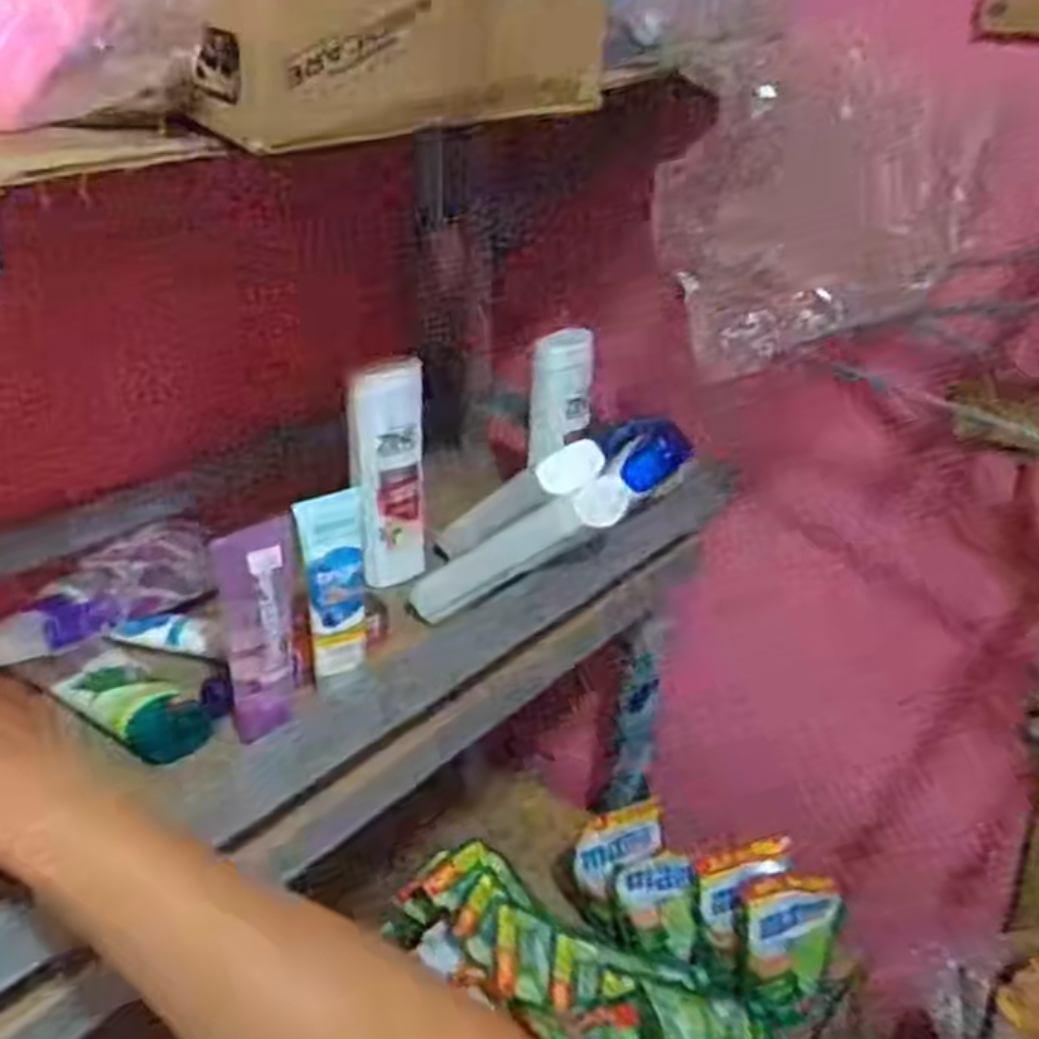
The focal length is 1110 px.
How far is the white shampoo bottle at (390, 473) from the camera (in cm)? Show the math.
Edges: (383, 361), (388, 589)
Physical span: about 16.7 cm
Apparent span = sqrt((388 - 383)^2 + (589 - 361)^2) = 228 px
Distance from the camera = focal length * physical span / apparent span = 1110 * 16.7 / 228 = 81.3 cm
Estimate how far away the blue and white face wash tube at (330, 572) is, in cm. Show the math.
Edges: (324, 495), (348, 672)
Physical span: about 10.8 cm
Apparent span = sqrt((348 - 324)^2 + (672 - 495)^2) = 179 px
Distance from the camera = focal length * physical span / apparent span = 1110 * 10.8 / 179 = 67.0 cm
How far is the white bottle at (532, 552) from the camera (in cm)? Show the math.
Edges: (412, 609), (628, 488)
Physical span: about 16.6 cm
Apparent span = sqrt((628 - 412)^2 + (609 - 488)^2) = 248 px
Distance from the camera = focal length * physical span / apparent span = 1110 * 16.6 / 248 = 74.3 cm
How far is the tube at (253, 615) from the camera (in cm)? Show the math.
Edges: (248, 526), (278, 727)
Physical span: about 11.7 cm
Apparent span = sqrt((278 - 248)^2 + (727 - 526)^2) = 203 px
Distance from the camera = focal length * physical span / apparent span = 1110 * 11.7 / 203 = 64.0 cm
